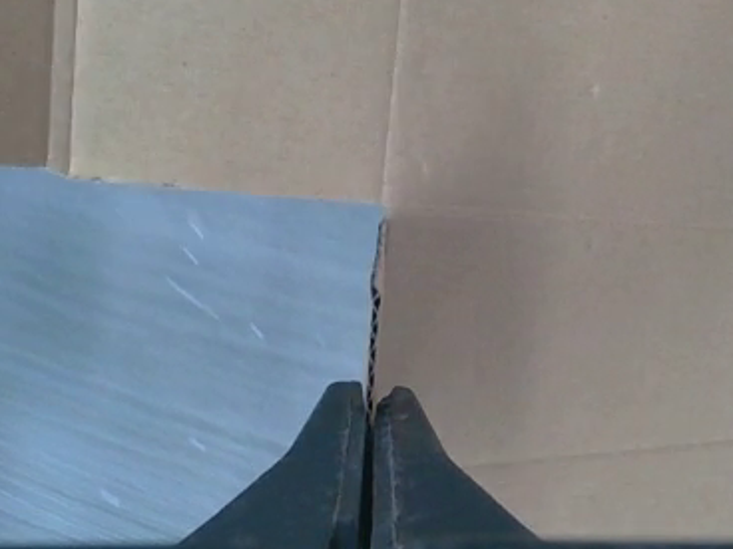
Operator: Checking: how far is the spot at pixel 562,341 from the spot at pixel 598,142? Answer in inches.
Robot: 1.7 in.
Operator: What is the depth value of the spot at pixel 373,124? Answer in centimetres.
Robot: 16.0 cm.
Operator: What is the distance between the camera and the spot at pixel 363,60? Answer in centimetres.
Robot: 15.8 cm.
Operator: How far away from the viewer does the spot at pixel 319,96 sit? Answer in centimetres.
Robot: 15.6 cm.
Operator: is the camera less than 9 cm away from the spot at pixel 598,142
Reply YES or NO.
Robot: NO.
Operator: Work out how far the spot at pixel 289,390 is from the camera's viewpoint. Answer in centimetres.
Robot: 45.0 cm.
